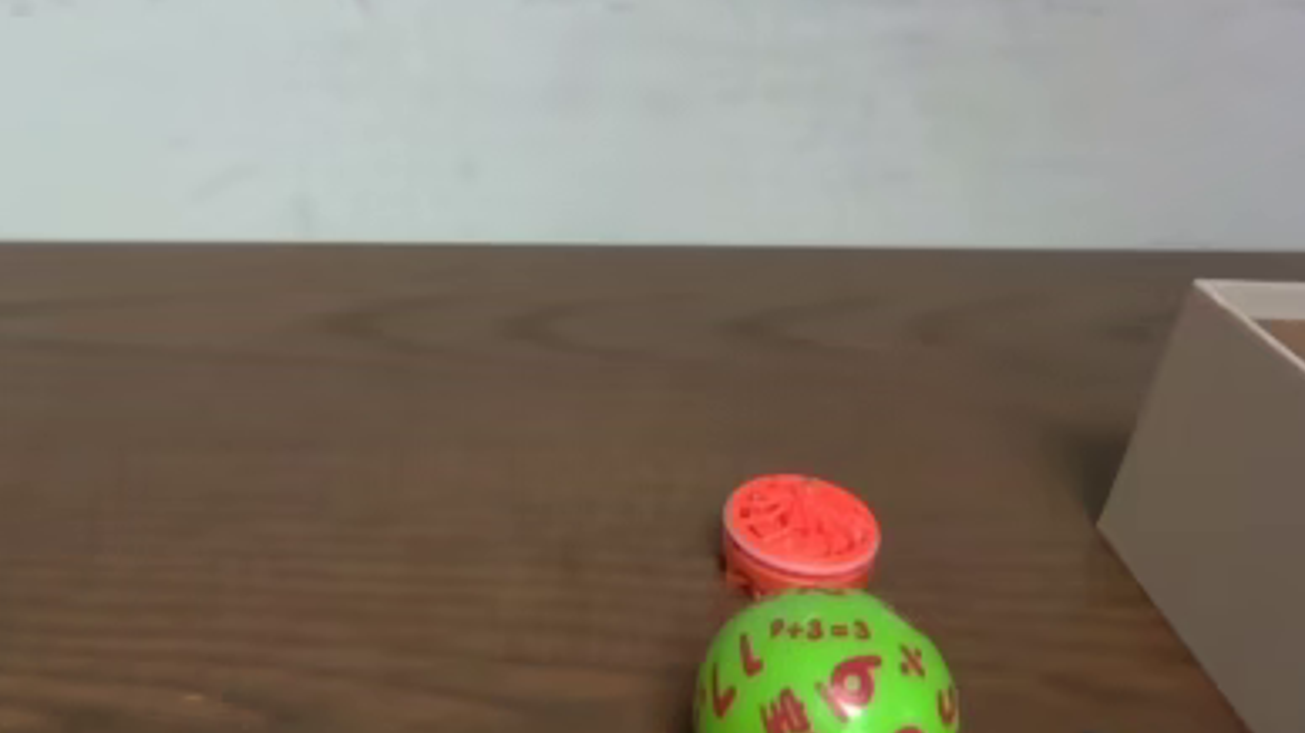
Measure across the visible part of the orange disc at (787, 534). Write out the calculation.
True size ≈ 5.1 cm
Endpoints: (724, 534), (879, 534)
Size in pixels = 879 − 724 = 155 px
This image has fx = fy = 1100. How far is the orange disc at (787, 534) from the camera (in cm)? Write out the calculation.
Depth = focal length × true size / size in pixels = 1100 × 5.1 / 155 = 36.2 cm
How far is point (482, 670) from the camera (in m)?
0.34
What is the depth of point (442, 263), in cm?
59.6
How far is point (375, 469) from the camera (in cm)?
43.1
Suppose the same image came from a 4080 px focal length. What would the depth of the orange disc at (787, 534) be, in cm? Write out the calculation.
Depth = focal length × true size / size in pixels = 4080 × 5.1 / 155 = 134.2 cm
